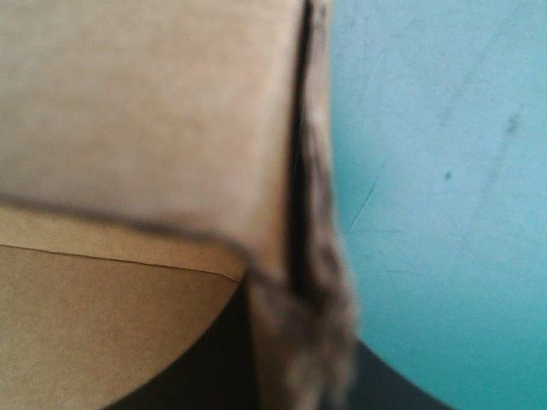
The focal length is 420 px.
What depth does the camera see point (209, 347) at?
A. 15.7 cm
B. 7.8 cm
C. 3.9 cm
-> B
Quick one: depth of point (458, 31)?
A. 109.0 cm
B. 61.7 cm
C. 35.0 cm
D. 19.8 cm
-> D
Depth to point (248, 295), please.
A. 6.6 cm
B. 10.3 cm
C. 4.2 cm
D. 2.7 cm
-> B
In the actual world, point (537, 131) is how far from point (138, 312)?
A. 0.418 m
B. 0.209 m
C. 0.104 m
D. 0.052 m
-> B
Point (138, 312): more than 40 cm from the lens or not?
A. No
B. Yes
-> A
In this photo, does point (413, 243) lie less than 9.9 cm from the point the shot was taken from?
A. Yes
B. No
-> B
